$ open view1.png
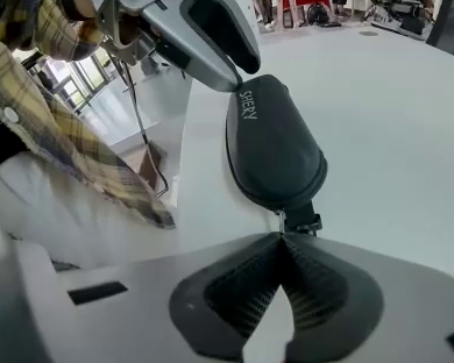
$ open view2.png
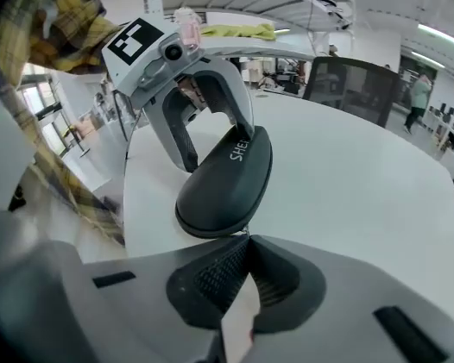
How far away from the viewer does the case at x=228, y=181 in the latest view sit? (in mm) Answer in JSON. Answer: {"result_mm": 110}
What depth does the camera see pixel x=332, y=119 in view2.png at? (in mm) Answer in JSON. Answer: {"result_mm": 253}
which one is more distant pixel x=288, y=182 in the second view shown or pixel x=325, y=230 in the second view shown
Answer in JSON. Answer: {"result": "pixel x=288, y=182 in the second view shown"}
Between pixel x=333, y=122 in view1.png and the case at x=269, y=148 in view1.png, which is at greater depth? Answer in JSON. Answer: {"result": "pixel x=333, y=122 in view1.png"}
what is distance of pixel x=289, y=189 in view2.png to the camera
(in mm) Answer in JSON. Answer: {"result_mm": 144}
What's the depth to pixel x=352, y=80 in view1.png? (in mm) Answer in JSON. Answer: {"result_mm": 193}
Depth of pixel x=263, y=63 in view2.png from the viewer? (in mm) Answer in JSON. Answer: {"result_mm": 3041}
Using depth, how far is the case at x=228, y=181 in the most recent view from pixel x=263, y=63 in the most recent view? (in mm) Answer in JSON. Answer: {"result_mm": 4841}
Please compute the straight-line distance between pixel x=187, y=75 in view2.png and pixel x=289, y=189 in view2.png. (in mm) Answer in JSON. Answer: {"result_mm": 178}
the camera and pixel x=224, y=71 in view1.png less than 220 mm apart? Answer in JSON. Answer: {"result": true}
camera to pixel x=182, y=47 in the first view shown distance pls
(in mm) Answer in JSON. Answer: {"result_mm": 106}
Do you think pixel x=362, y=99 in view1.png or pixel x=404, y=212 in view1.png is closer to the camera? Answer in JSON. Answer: {"result": "pixel x=404, y=212 in view1.png"}
